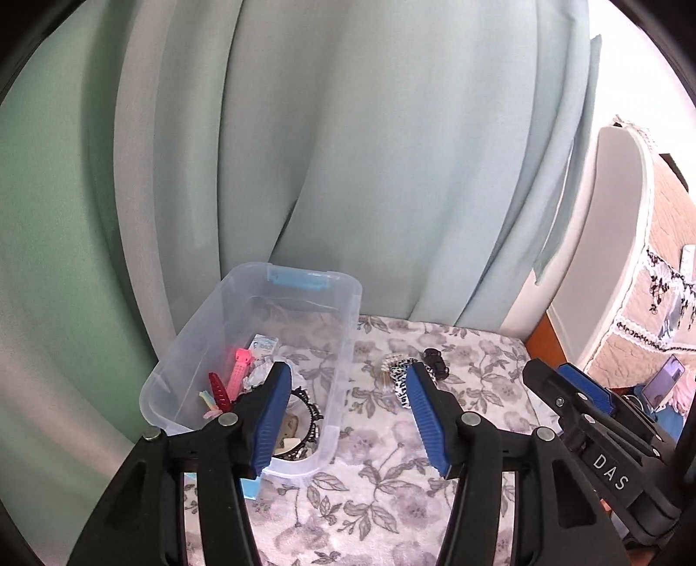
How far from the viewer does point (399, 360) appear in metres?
0.456

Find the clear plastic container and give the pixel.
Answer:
(348,348)

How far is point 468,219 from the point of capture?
381 mm

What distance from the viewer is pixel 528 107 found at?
0.245 meters

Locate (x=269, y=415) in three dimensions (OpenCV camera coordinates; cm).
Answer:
(-2.7, 4.0, 8.4)

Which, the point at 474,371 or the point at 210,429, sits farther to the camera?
the point at 474,371

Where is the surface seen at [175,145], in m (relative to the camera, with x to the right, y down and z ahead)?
(-0.199, -0.179, 0.227)

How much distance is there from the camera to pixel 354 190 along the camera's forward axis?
0.367m

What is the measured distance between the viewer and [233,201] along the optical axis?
14.02 inches

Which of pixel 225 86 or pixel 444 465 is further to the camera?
pixel 225 86

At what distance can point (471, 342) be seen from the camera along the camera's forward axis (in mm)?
543

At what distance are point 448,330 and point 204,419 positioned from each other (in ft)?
1.642

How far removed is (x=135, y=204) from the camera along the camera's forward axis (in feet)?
0.631

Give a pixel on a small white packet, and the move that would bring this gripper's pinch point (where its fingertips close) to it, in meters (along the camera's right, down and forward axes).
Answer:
(265, 345), offset (-0.144, 0.048, 0.330)

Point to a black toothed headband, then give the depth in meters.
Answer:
[311,411], 0.319 meters

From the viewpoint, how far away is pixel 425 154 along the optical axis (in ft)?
1.111

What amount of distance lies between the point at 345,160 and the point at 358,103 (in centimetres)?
8.5

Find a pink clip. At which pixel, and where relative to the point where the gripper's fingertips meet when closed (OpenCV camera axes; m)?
(240, 370), offset (-0.167, 0.078, 0.260)

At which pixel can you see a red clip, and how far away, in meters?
[217, 387], 0.321 meters

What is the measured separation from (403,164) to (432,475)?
1.479 feet

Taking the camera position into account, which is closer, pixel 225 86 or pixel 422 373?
pixel 422 373

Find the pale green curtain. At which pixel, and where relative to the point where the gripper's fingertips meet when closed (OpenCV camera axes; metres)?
(391, 174), offset (0.066, -0.214, 0.222)

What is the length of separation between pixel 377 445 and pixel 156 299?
35.6 cm
